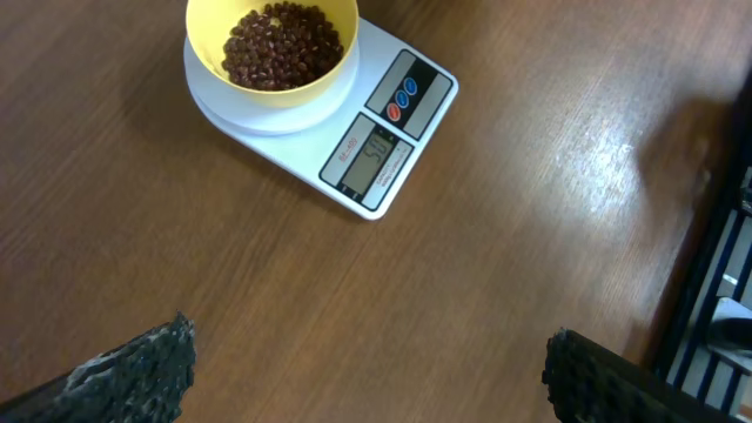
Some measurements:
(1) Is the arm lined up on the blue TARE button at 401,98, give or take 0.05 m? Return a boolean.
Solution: true
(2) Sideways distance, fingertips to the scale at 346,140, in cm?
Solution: left: 2.5 cm
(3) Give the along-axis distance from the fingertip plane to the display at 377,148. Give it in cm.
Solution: 24.2 cm
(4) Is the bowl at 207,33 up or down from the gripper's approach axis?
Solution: up
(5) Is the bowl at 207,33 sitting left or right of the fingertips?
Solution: left
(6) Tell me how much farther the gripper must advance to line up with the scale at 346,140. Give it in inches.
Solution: 9.5 in
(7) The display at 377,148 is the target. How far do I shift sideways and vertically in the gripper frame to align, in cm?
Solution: right: 0.1 cm, then down: 2.1 cm
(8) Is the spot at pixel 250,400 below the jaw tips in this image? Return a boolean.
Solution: true
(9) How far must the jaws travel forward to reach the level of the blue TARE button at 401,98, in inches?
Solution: 10.6 in
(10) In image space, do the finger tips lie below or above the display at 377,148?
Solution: below
